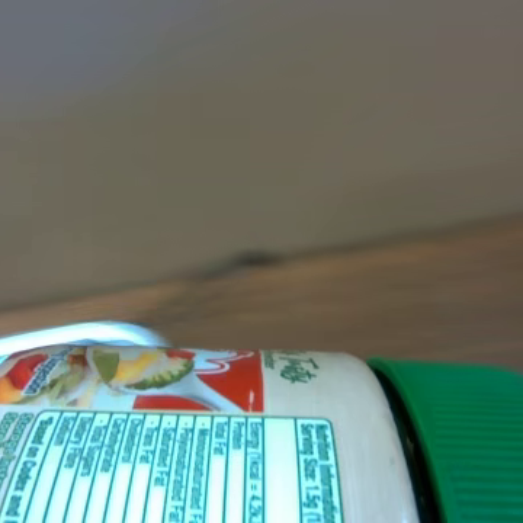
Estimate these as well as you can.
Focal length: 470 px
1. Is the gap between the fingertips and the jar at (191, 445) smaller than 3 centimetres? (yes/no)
No
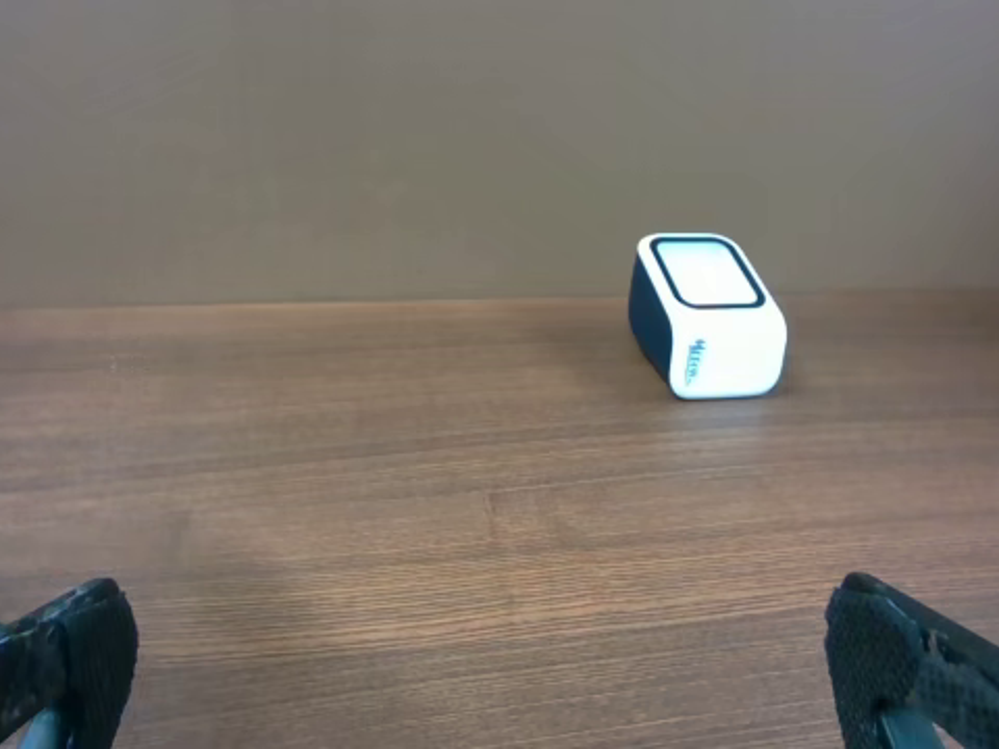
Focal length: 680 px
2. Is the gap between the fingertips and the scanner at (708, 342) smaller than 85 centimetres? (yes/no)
Yes
